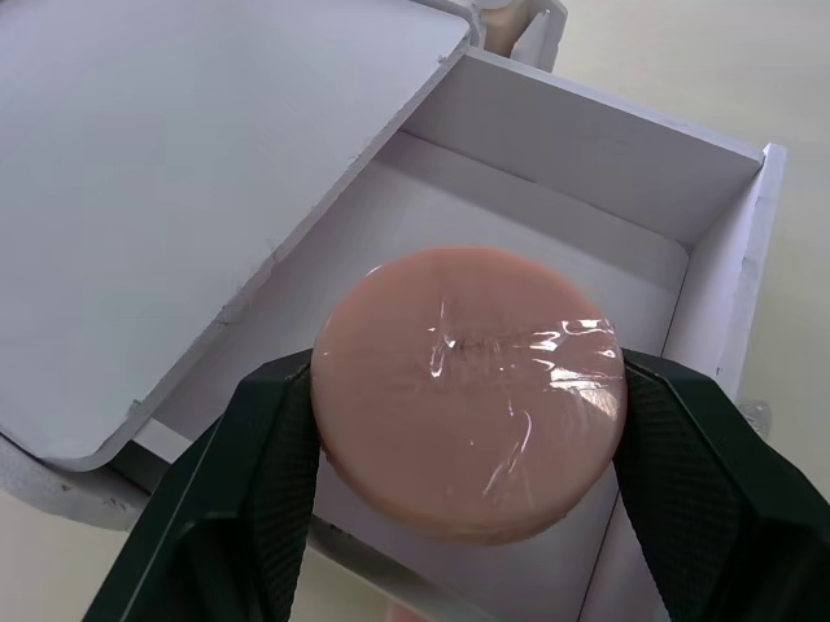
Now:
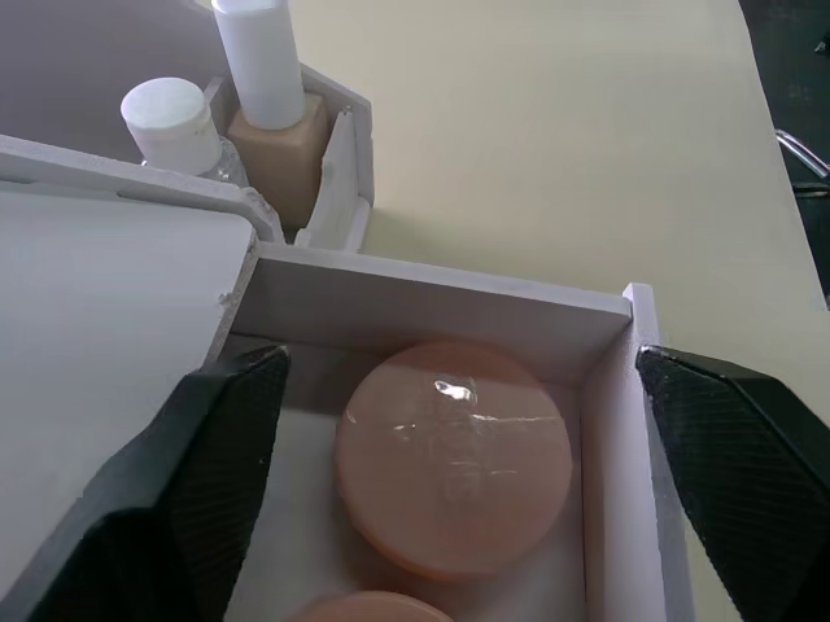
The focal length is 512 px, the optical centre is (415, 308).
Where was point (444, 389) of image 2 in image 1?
moved
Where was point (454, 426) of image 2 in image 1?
moved
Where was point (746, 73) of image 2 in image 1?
out of view
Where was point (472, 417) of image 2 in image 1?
moved
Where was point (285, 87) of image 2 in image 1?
out of view
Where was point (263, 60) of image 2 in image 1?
out of view
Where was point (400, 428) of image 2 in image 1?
moved
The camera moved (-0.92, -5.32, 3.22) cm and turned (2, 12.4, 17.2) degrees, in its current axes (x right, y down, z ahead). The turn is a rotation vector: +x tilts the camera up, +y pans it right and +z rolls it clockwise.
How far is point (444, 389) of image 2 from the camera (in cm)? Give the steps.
Same point in image 1: it moved, so can't triangulate
Depth by eye ≈ 11.5 cm
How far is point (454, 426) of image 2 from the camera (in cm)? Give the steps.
Same point in image 1: it moved, so can't triangulate
Depth by eye ≈ 11.4 cm
